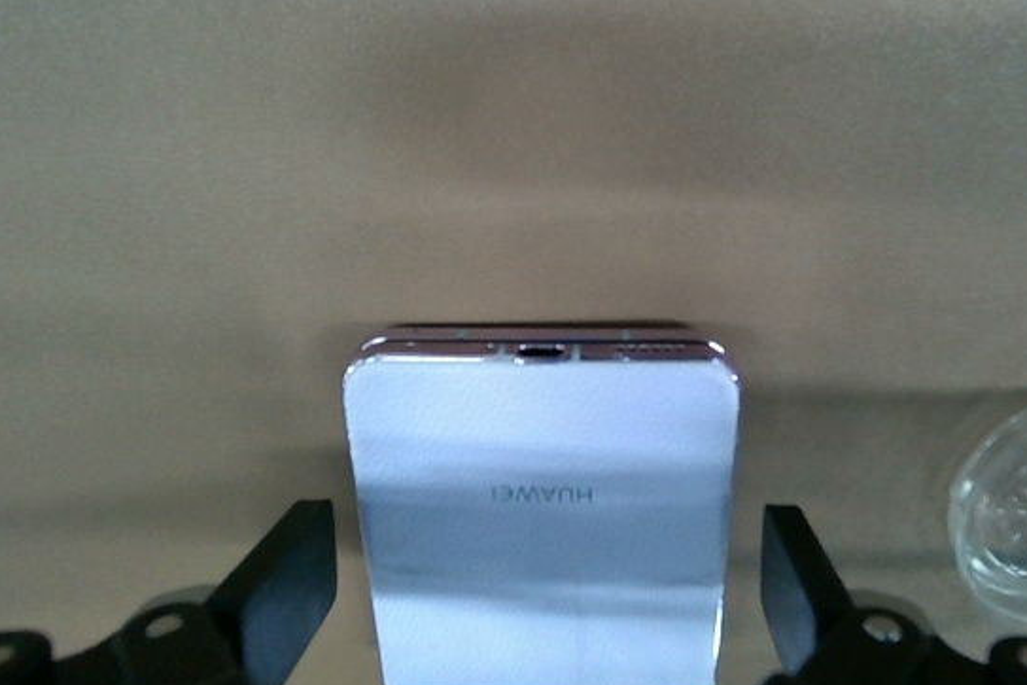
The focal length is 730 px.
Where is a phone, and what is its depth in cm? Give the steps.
Location: (543, 466)
Opposite edges: (361, 511), (730, 508)
Size in the image = √((730 - 361)² + (511 - 508)²) = 369 px
Actual size ≈ 7.3 cm
Depth = focal length · actual size / size in the image = 730 · 7.3 / 369 = 14.4 cm
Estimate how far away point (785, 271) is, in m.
0.15
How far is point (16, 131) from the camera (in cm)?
13.1
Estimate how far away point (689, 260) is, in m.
0.15
